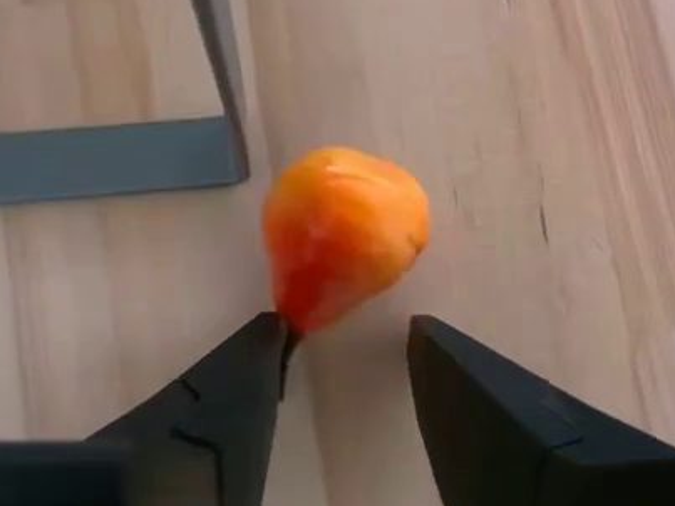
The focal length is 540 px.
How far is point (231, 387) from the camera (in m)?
0.072
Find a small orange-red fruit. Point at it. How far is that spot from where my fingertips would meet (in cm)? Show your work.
Where the fingertips would meet: at (356, 333), depth: about 10.9 cm
Small orange-red fruit: at (342, 230), depth: about 9.4 cm
Ahead = object depth - fingertip depth = 9.4 - 10.9 = -1.5 cm
Right of the fingertips: about -0.4 cm
Down from the fingertips: about -2.0 cm
Total distance = sqrt(ahead^2 + right^2 + down^2) = sqrt((-1.5)^2 + (-0.4)^2 + (-2.0)^2) = 2.5 cm
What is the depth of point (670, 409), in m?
0.112
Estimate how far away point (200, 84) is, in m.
0.117
